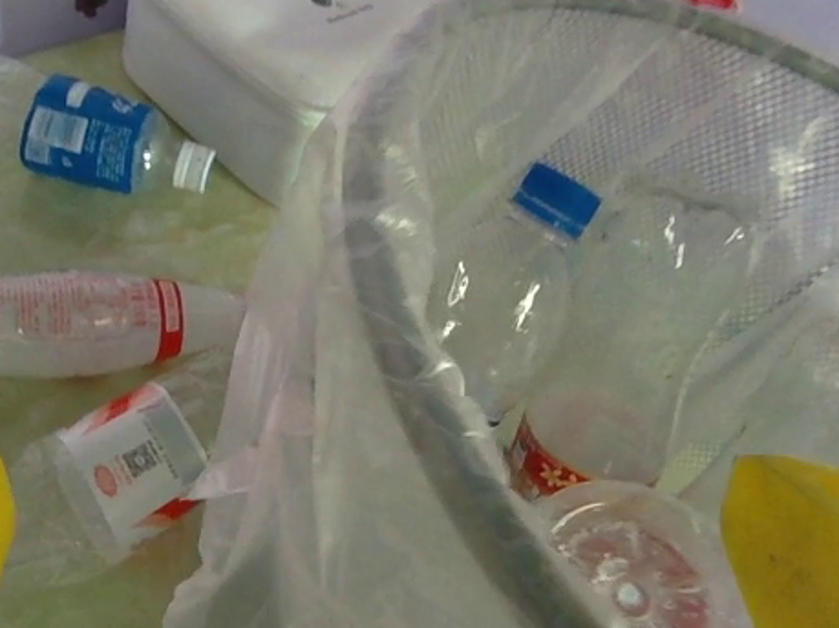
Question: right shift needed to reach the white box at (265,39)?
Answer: no

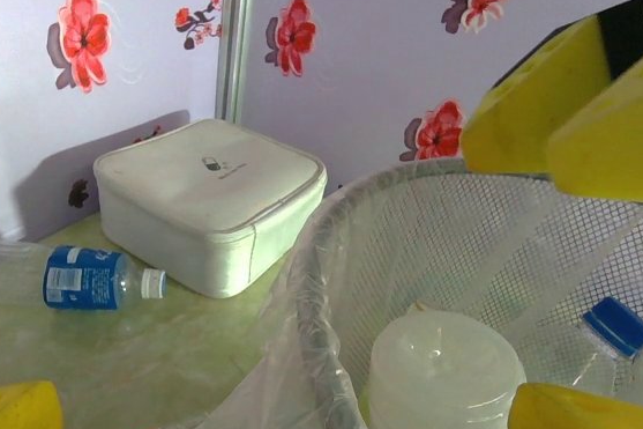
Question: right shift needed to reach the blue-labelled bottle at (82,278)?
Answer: no

